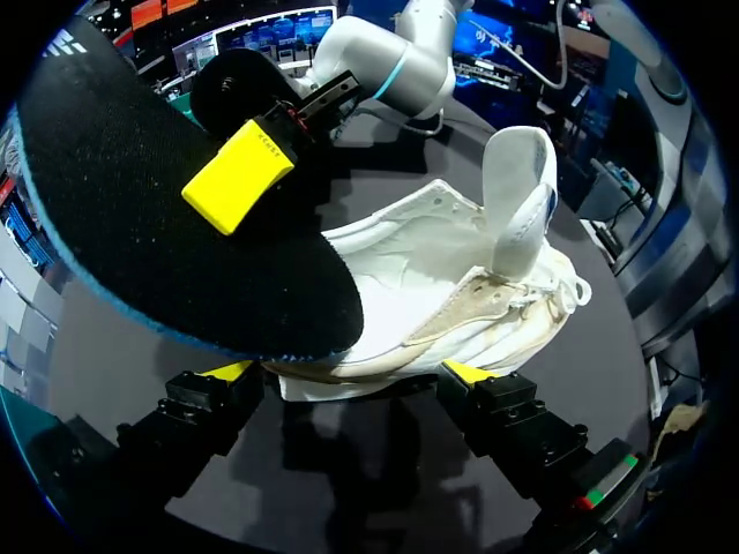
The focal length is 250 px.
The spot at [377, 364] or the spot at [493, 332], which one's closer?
The spot at [377, 364].

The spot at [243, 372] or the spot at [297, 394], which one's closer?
The spot at [243, 372].

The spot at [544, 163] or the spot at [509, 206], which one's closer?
The spot at [544, 163].

